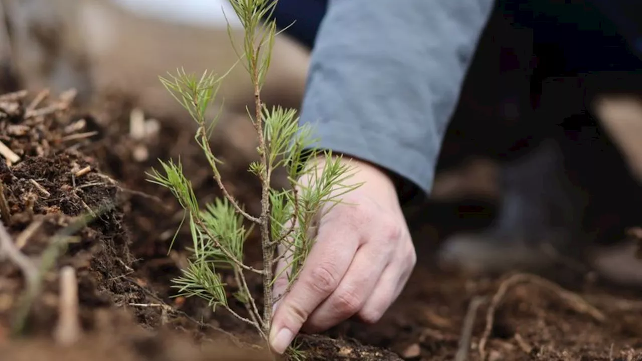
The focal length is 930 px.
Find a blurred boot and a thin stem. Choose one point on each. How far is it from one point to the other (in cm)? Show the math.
Blurred boot: pixel (522, 219), depth ≈ 130.9 cm
Thin stem: pixel (266, 205), depth ≈ 57.6 cm
Gap in the image plane ≈ 32.1 cm
Depth gap = 130.9 − 57.6 = 73.3 cm
Distance = √(gap in the image plane² + depth gap²) = √(32.1² + 73.3²) = 80.0 cm
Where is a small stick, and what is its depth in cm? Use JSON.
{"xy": [68, 309], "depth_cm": 46.4}
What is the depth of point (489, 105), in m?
1.253
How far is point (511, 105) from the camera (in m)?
1.249
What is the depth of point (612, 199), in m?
1.229
